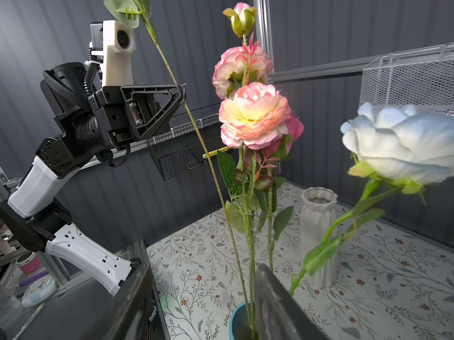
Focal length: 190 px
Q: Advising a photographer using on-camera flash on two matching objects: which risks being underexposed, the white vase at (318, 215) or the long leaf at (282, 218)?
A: The white vase.
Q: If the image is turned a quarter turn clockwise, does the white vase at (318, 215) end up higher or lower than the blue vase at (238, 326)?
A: Lower.
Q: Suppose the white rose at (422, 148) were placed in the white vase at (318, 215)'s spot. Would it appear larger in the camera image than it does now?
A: No.
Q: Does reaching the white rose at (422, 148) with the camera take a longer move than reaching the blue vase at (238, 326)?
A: No.
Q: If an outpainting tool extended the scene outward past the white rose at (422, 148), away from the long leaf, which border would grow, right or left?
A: Right.
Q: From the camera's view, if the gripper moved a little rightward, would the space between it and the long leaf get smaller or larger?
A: Smaller.
